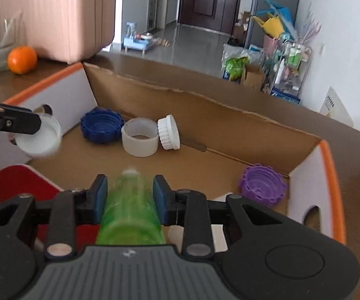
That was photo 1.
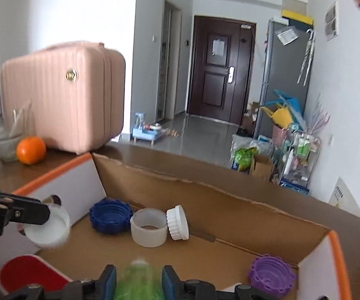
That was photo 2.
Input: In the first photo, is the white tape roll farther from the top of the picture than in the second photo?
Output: no
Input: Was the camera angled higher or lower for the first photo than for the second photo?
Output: lower
